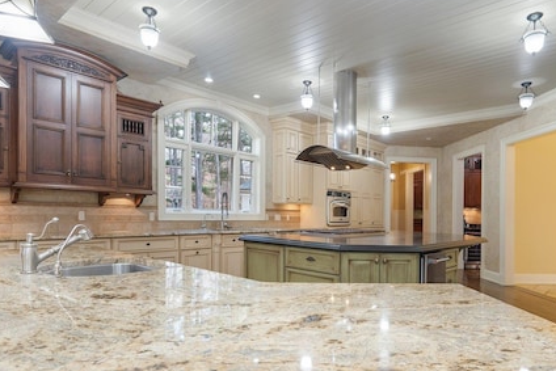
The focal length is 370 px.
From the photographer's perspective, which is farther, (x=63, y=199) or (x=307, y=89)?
(x=307, y=89)

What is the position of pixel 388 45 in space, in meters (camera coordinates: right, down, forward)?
(1.13, -1.39, 3.76)

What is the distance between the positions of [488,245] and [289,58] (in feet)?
15.4

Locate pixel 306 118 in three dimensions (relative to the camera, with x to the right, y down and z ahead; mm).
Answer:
(508, -1107, 6369)

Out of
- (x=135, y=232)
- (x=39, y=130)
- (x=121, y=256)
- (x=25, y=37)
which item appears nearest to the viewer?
(x=25, y=37)

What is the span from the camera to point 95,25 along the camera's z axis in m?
3.64

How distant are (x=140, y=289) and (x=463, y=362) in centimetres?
107

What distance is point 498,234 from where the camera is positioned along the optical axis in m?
5.78

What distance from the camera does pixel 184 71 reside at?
479cm

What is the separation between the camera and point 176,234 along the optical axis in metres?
4.39

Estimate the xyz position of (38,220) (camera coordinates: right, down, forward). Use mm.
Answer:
(-2381, 374, 3986)

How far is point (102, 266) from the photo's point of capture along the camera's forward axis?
2097 millimetres

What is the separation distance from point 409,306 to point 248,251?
2844 mm

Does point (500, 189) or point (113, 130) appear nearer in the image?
point (113, 130)

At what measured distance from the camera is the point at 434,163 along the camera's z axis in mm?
7719

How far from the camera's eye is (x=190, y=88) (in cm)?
535

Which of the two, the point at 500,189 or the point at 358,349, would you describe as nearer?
the point at 358,349

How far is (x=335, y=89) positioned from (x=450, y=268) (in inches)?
95.1

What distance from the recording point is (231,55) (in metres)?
4.30

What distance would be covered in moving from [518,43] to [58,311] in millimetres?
4254

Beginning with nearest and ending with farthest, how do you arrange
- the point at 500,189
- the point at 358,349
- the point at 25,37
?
the point at 358,349 < the point at 25,37 < the point at 500,189

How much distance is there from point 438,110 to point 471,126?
757 mm

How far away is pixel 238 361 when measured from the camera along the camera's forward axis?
664 millimetres
